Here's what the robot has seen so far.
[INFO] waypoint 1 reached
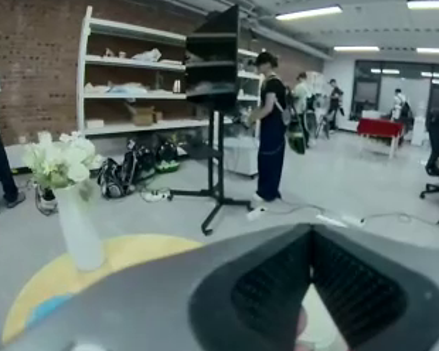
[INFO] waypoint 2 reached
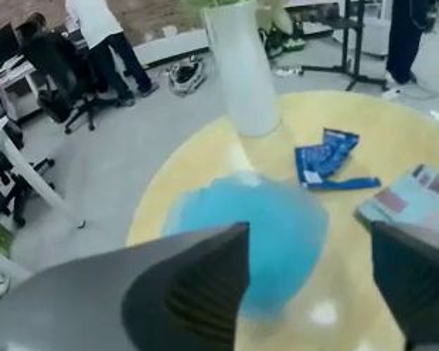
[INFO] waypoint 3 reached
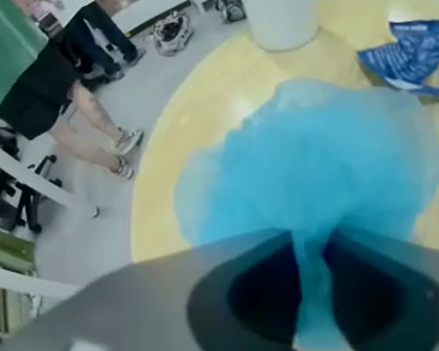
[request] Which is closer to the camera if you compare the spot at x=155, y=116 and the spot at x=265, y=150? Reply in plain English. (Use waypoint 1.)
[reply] It looks like the spot at x=265, y=150 is nearer.
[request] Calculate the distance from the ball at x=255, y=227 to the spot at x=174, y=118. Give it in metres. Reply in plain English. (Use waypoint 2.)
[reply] Around 1.9 m.
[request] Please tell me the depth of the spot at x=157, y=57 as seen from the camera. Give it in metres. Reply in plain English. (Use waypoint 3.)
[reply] I'd say 2.0 m.
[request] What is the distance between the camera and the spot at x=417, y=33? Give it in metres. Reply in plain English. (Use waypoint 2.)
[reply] That's 0.9 m.
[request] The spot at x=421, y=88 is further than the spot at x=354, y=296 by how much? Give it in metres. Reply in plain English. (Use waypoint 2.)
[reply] Roughly 1.0 m.
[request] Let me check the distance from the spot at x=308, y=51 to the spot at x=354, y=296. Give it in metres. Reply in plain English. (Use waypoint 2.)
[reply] Somewhere around 2.8 m.
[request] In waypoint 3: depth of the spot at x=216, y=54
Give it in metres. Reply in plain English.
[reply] 0.3 m or so.
